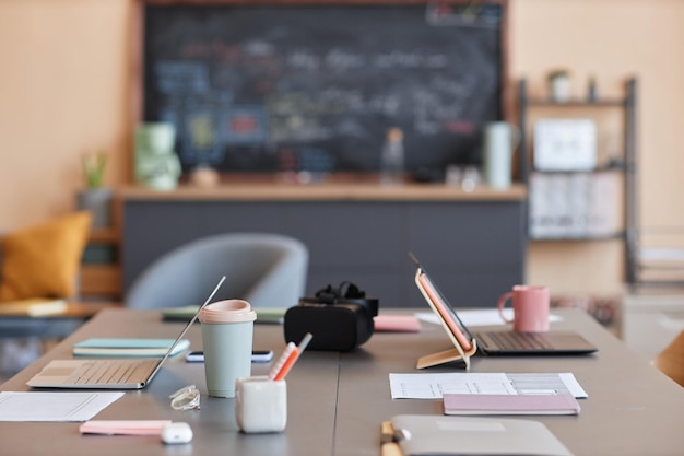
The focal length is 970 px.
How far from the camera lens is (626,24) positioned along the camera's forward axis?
5117 millimetres

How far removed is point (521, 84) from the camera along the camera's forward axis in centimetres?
496

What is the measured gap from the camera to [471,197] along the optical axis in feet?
15.3

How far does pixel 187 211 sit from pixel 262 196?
38 centimetres

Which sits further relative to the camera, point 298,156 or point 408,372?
point 298,156

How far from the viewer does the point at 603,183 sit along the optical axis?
5.05 meters

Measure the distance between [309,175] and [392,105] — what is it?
577mm

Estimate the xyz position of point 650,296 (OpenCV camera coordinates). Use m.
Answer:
(1.50, 0.33, 4.71)

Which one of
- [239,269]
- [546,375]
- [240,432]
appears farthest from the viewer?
[239,269]

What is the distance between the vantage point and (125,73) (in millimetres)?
5160

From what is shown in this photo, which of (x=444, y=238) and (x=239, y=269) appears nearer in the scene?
(x=239, y=269)

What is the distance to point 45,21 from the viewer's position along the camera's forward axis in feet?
16.9

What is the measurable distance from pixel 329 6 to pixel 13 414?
397cm

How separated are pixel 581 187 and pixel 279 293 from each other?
8.25ft

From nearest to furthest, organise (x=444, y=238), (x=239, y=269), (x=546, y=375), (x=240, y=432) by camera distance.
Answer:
(x=240, y=432)
(x=546, y=375)
(x=239, y=269)
(x=444, y=238)

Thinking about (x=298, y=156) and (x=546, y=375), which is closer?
(x=546, y=375)

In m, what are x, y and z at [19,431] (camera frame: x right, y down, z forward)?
(-0.45, 0.29, 1.37)

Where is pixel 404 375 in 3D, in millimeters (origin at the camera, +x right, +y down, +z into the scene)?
(112, 263, 1732)

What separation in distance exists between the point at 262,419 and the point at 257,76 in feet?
13.0

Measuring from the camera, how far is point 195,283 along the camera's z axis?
3.31 meters

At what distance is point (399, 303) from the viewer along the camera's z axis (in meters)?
4.68

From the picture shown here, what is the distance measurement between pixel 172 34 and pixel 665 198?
9.04 ft

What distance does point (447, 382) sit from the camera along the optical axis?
1.66m
